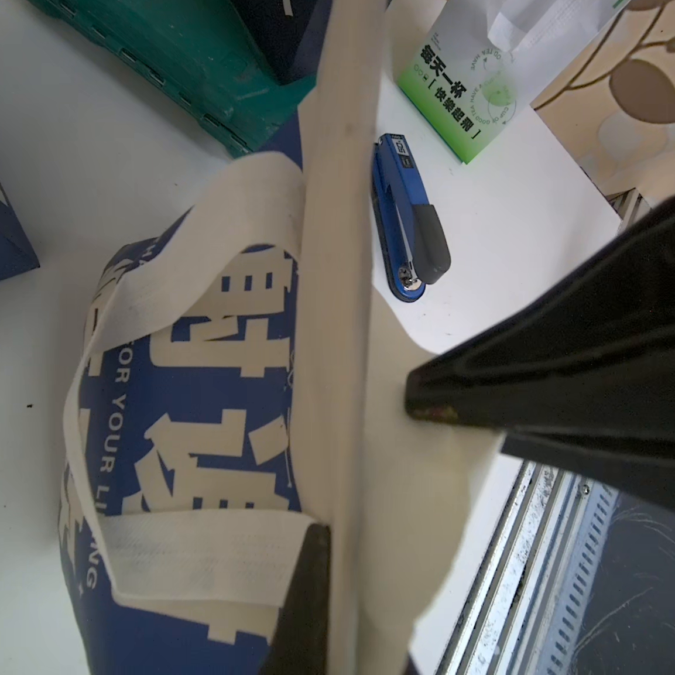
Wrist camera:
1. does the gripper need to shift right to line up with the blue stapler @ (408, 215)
Yes
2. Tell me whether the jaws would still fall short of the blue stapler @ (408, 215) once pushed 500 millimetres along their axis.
No
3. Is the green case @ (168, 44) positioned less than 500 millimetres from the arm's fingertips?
Yes
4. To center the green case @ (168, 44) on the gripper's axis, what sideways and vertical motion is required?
Move the gripper 127 millimetres left and 129 millimetres up.
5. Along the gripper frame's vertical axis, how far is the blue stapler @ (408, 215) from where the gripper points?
About 8 millimetres up.
